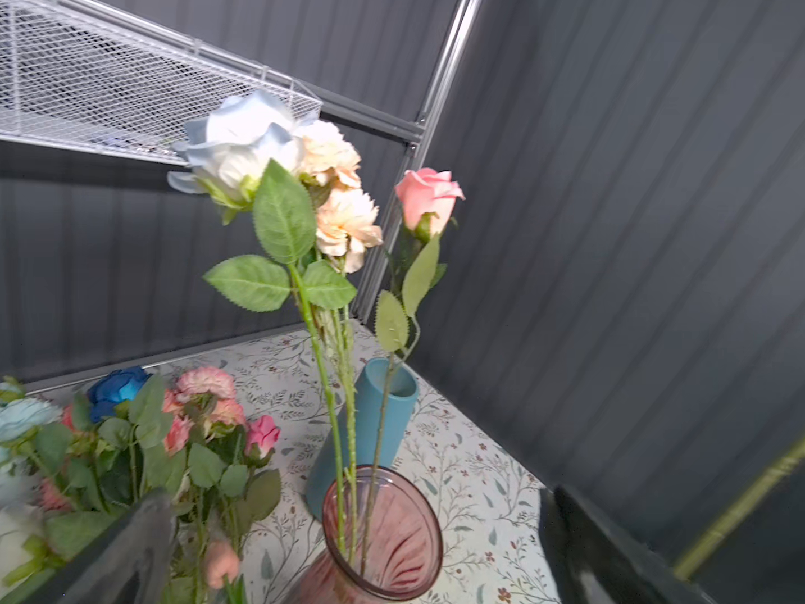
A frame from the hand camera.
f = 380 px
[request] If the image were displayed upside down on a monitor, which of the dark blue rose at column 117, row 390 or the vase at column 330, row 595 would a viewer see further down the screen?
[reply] the dark blue rose
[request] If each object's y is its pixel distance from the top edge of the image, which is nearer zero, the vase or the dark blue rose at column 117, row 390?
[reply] the dark blue rose
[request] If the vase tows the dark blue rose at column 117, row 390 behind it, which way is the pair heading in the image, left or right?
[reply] right
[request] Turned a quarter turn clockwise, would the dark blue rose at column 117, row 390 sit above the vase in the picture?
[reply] yes
